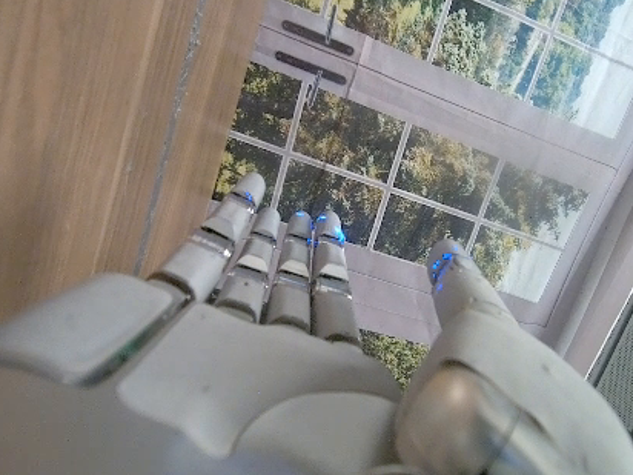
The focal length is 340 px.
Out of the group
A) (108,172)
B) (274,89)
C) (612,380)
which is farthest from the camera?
(612,380)

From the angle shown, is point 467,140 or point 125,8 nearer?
point 125,8

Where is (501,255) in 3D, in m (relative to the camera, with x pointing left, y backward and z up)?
(-0.377, -0.671, -0.035)

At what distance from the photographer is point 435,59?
1.945ft

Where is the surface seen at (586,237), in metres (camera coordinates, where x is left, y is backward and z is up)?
(-0.551, -0.664, 0.000)

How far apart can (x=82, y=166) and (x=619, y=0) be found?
0.83 meters

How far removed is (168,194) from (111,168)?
0.14 m

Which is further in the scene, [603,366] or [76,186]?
[603,366]

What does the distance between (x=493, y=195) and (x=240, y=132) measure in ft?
1.59

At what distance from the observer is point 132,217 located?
339 mm

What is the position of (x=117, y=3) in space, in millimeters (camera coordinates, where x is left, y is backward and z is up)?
(121, -224, 132)

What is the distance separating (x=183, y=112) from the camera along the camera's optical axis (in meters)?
0.38

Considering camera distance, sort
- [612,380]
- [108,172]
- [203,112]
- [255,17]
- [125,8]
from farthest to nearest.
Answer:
1. [612,380]
2. [255,17]
3. [203,112]
4. [108,172]
5. [125,8]

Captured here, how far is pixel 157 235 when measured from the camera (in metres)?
0.42

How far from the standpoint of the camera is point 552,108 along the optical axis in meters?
0.61

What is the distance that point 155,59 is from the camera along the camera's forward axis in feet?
0.95

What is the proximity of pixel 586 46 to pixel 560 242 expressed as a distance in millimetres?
334

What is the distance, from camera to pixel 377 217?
64.6cm

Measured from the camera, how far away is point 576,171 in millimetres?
635

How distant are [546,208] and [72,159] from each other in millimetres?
740

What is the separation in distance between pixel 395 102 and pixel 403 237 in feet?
0.75

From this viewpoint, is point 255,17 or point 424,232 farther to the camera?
point 424,232

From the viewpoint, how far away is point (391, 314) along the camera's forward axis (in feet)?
2.26
